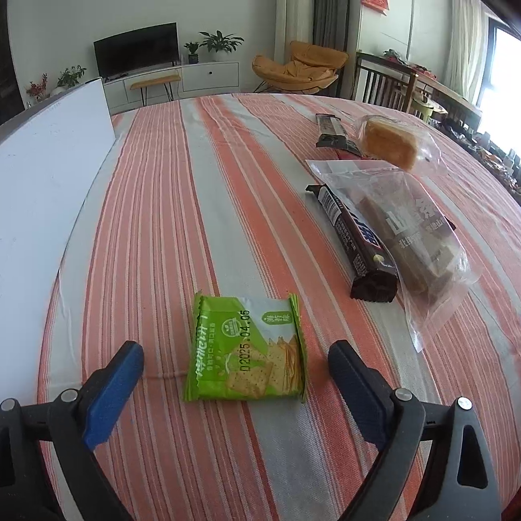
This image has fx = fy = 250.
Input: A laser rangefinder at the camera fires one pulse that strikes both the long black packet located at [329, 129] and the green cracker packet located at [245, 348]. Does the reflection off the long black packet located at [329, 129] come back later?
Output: yes
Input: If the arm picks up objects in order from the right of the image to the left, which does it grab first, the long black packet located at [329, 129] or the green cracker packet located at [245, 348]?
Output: the long black packet
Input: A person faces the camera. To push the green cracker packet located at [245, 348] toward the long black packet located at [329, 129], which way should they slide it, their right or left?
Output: left
